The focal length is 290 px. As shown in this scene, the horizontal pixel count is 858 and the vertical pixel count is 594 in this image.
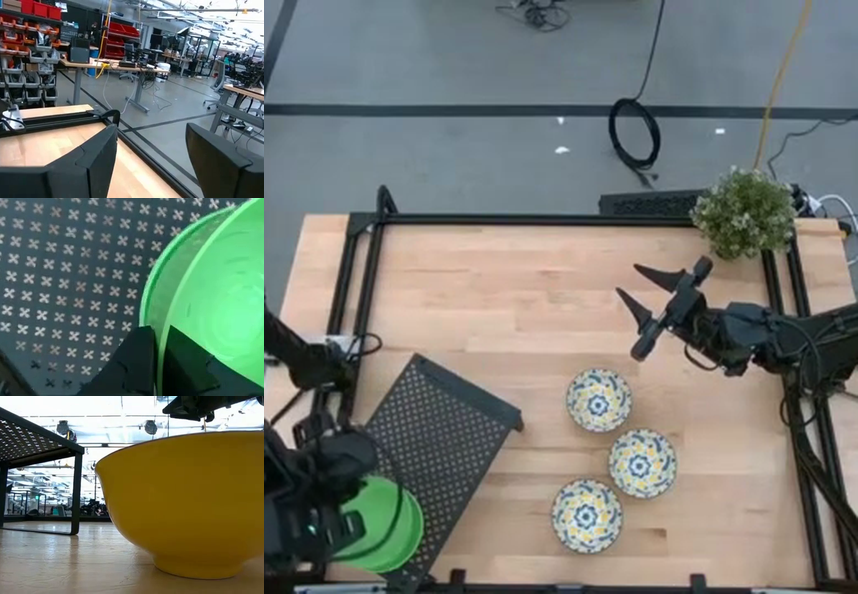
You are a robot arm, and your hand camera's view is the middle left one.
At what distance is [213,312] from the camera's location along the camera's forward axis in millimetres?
147

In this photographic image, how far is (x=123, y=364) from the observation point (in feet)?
0.237

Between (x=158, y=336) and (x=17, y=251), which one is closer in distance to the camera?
(x=158, y=336)

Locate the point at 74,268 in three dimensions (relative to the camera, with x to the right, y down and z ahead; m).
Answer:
(-0.038, -0.019, 0.192)

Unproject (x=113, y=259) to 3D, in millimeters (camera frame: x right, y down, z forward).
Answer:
(-13, -25, 194)

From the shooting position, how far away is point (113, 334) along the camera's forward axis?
203 millimetres

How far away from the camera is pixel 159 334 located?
0.091 metres

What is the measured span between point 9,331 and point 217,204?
6.51 inches

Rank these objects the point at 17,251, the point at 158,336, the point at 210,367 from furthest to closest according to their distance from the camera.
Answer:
the point at 17,251 → the point at 158,336 → the point at 210,367

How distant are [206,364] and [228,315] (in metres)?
0.084

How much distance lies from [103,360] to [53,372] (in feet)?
0.116

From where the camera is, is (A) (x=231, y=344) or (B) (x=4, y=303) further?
(B) (x=4, y=303)

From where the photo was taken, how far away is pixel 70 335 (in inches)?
7.84

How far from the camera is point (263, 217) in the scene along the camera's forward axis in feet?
0.420

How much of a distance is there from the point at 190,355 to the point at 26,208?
151 mm

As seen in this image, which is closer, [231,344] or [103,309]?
[231,344]

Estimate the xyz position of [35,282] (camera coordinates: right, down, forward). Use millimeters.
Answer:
(-64, -10, 190)

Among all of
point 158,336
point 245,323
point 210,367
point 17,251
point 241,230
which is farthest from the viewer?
point 17,251

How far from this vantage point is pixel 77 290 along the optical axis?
0.194 m

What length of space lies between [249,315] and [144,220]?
9.0 centimetres

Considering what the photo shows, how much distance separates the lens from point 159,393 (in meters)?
0.091

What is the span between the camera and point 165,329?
0.088 meters
